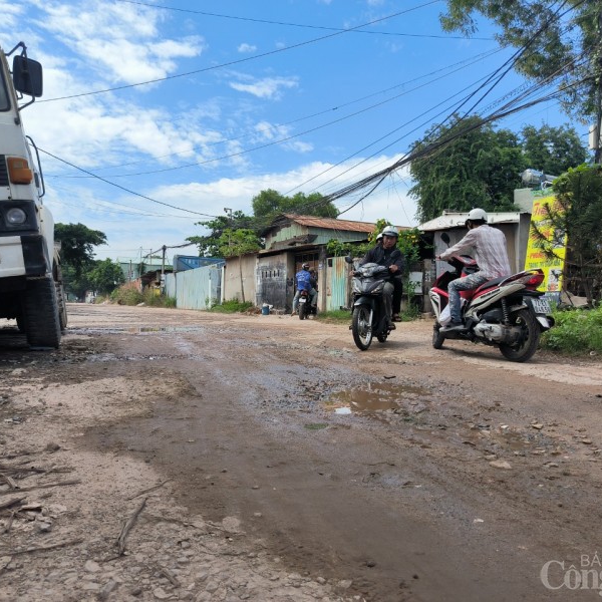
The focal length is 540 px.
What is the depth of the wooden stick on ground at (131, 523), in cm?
191.3
